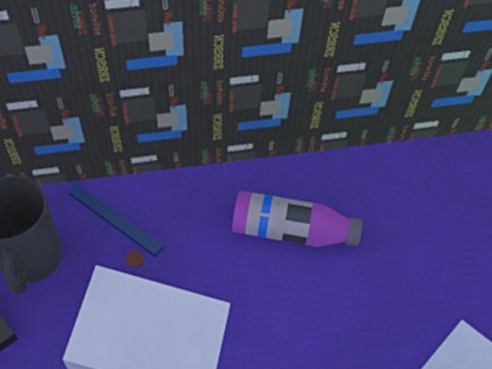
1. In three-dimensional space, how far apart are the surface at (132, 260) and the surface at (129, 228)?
Around 4.0 centimeters
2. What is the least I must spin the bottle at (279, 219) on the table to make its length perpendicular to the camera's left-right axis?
Around 84°
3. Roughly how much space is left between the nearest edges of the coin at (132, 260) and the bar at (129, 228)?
Around 0.6 centimeters
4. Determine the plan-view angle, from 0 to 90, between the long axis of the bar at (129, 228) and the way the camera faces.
Around 57°
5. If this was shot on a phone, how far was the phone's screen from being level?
Around 35°
